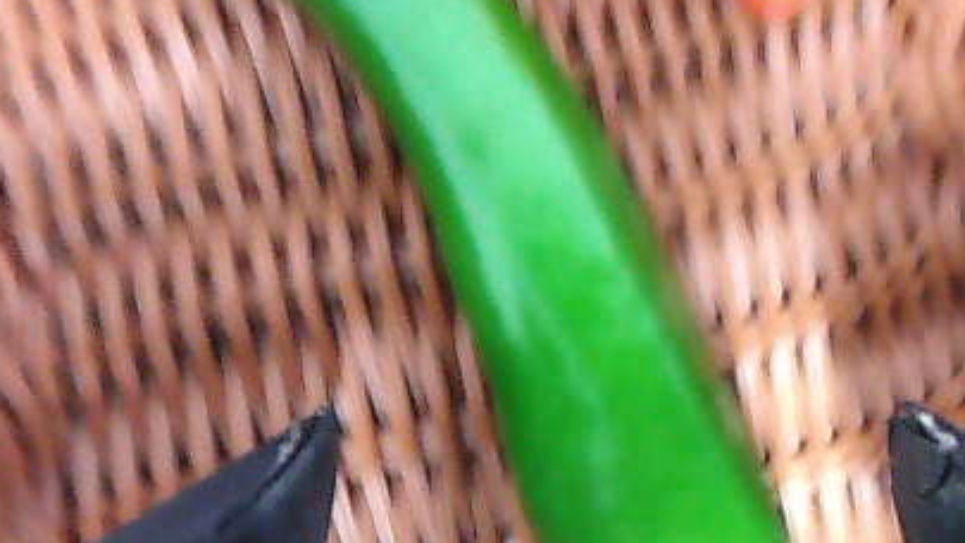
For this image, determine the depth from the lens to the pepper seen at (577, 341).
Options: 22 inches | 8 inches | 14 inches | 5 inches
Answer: 5 inches
